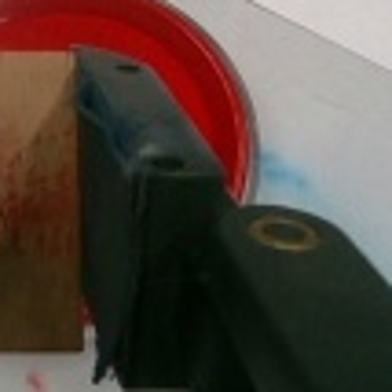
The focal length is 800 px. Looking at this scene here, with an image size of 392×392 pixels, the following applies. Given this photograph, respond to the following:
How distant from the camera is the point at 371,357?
0.229 feet

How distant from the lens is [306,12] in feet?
0.644

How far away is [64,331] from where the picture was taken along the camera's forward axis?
0.106 meters

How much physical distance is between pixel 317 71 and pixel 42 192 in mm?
103

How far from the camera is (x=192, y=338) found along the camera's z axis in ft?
0.302

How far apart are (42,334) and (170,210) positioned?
0.031 m

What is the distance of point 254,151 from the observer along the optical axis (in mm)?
173

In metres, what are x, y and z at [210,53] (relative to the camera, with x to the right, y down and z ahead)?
(0.002, -0.030, 0.174)

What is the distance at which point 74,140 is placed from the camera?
0.107 meters

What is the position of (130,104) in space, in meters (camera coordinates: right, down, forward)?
(-0.008, -0.011, 0.099)

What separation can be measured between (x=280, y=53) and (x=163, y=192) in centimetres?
11.4

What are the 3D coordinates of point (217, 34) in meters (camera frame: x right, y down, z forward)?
(0.004, -0.037, 0.192)

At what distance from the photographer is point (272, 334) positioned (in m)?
0.072

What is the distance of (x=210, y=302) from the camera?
0.087 m

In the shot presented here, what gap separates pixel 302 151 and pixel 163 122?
95 mm

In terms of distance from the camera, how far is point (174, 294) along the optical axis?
3.57 inches

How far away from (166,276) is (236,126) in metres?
0.086
